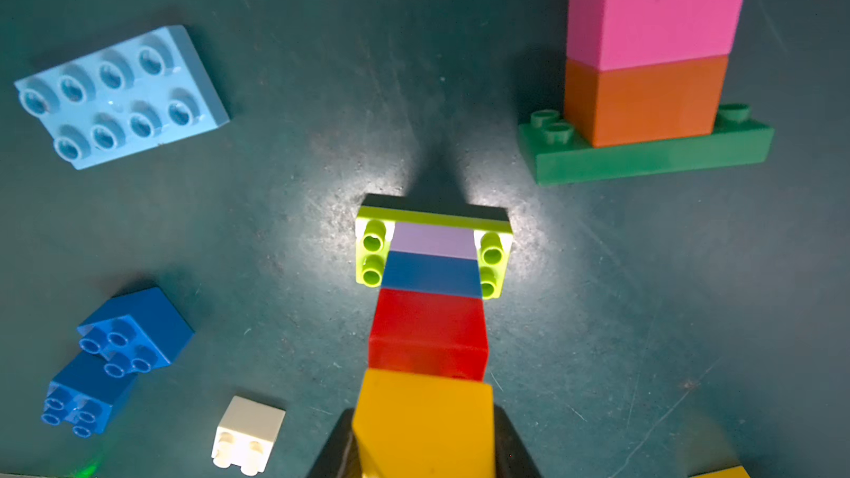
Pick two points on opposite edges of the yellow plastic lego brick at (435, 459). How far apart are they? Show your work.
True size ≈ 2.8 cm
Endpoints: (361, 462), (494, 457)
Size in the image = √((494 - 361)² + (462 - 457)²) = 133 px
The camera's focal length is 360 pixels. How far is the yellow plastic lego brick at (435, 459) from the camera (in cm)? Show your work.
Depth = focal length · true size / size in the image = 360 · 2.8 / 133 = 7.6 cm
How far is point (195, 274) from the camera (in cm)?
17.5
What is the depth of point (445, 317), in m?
0.10
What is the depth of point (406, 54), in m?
0.12
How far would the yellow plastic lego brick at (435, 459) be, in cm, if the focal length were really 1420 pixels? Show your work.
Depth = focal length · true size / size in the image = 1420 · 2.8 / 133 = 29.9 cm
